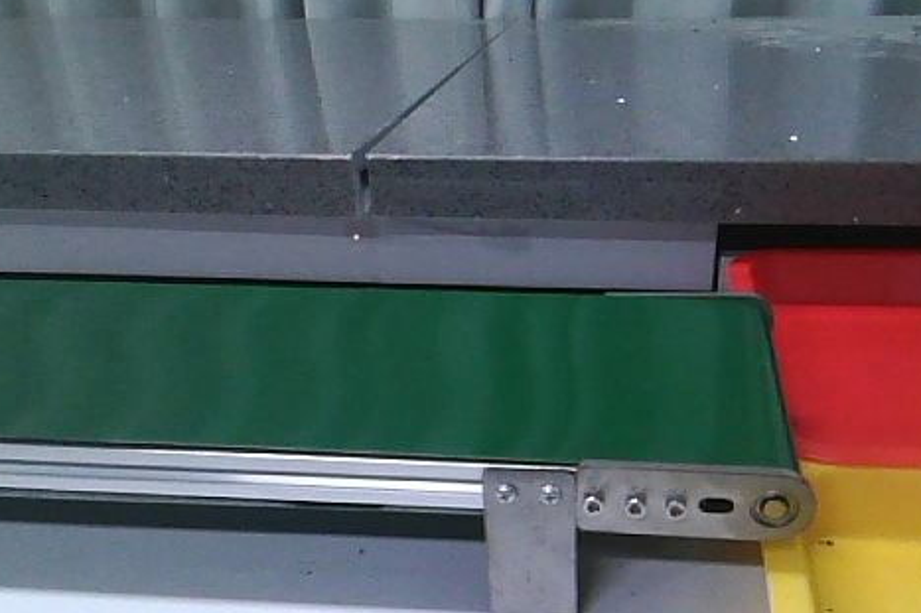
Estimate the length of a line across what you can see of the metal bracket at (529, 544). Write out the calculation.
Real size: about 3.2 cm
Edge pixels: (488, 544), (574, 544)
Apparent size = 574 - 488 = 86 px
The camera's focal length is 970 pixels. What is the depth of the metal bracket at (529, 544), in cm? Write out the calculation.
Depth = focal length * real size / apparent size = 970 * 3.2 / 86 = 36.1 cm
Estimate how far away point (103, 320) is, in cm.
45.6
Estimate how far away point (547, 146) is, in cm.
60.8
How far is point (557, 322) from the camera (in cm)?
44.0
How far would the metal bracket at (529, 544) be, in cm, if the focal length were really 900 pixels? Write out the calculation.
Depth = focal length * real size / apparent size = 900 * 3.2 / 86 = 33.5 cm
